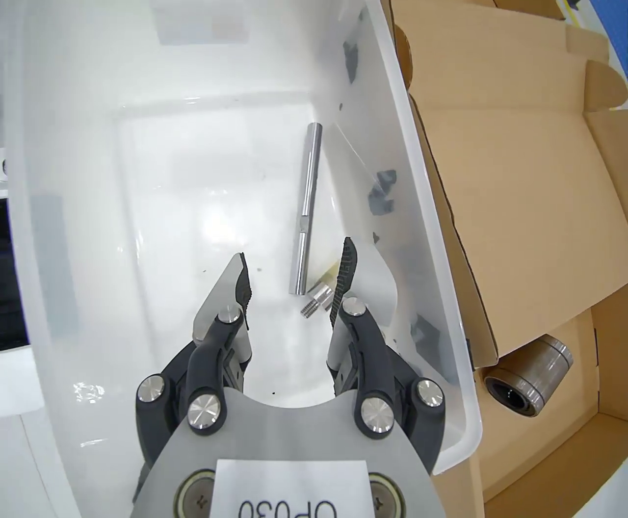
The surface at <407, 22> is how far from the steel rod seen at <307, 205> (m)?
0.170 metres
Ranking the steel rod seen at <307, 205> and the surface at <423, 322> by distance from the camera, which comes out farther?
the steel rod seen at <307, 205>
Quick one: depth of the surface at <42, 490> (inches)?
6.4 inches
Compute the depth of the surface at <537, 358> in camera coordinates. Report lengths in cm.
20.5 centimetres
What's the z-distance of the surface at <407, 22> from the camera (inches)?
6.8 inches
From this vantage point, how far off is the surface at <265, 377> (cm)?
19.6 centimetres
